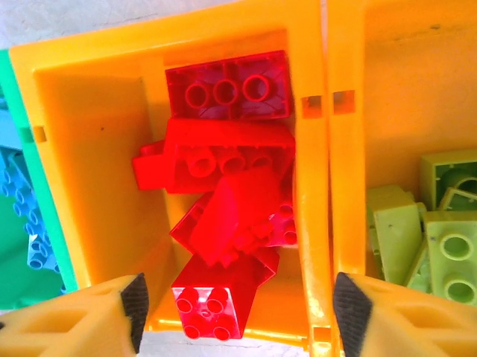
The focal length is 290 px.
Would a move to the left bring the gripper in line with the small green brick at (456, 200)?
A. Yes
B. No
B

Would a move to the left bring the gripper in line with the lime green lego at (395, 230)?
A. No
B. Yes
A

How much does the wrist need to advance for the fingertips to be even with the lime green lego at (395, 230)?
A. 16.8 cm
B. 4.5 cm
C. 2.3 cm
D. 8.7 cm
B

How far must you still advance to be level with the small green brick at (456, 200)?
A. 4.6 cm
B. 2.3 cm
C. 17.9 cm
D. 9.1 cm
A

